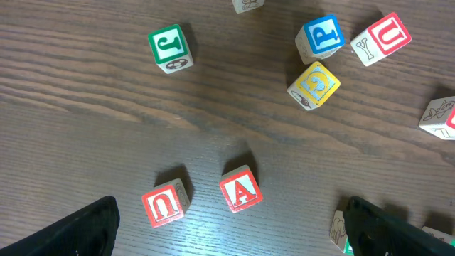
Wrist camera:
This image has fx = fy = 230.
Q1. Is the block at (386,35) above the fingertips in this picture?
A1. yes

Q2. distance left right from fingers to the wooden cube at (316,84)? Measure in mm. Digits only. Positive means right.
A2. 76

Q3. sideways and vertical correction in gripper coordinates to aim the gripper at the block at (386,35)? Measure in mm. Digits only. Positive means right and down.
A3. (138, -57)

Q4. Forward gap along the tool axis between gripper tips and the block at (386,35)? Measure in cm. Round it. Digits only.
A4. 15

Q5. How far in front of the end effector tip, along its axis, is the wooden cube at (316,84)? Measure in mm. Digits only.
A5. 126

